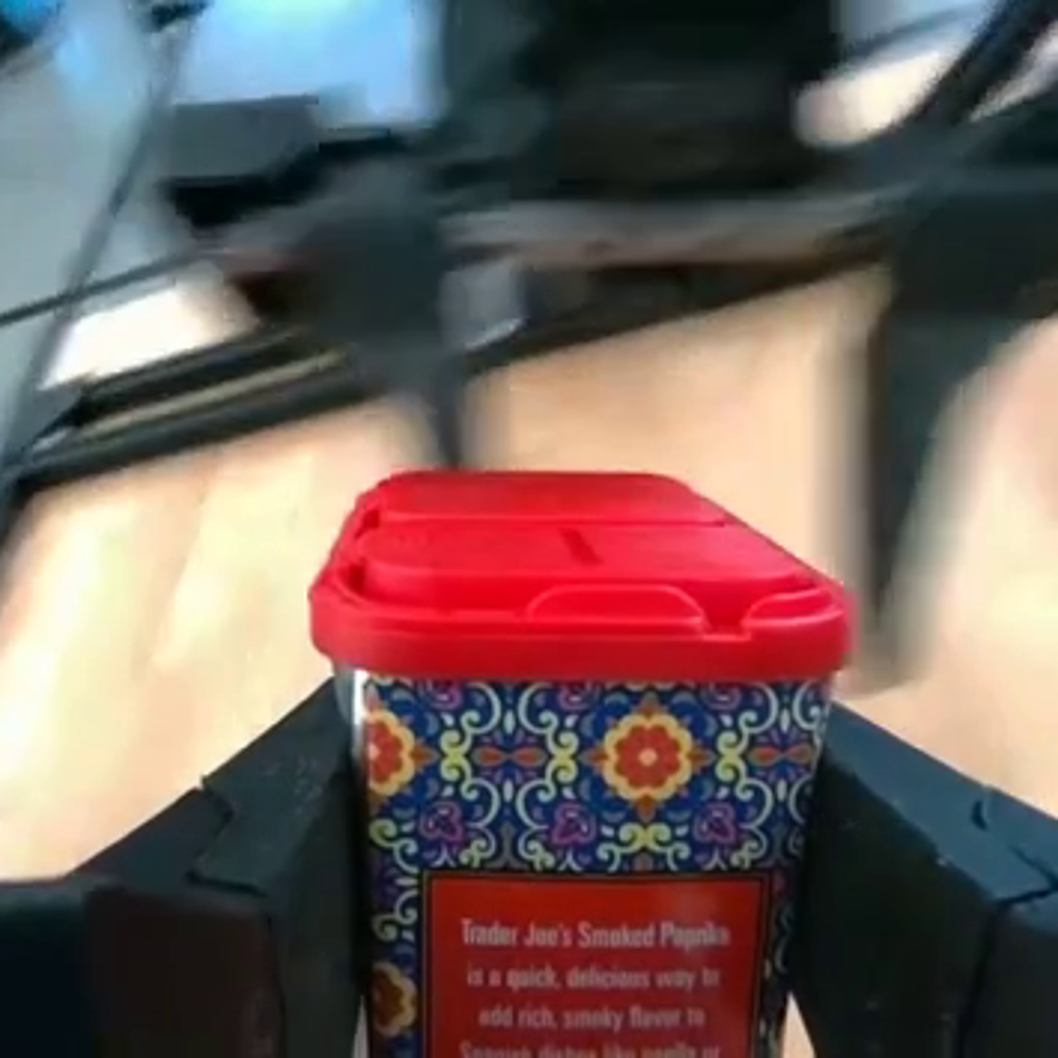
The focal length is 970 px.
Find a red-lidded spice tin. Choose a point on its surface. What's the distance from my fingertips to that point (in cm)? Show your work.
Where the fingertips would meet: pixel (559, 700), depth ≈ 11.0 cm
Red-lidded spice tin: pixel (582, 743), depth ≈ 7.8 cm
Forward = object depth − fingertip depth = 7.8 − 11.0 = -3.2 cm
Right of the fingertips ≈ -0.1 cm
Down from the fingertips ≈ -0.2 cm
Total distance = √(forward² + right² + down²) = √((-3.2)² + (-0.1)² + (-0.2)²) = 3.2 cm
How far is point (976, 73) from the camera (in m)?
0.439
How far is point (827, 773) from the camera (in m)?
0.080
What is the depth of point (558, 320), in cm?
52.8
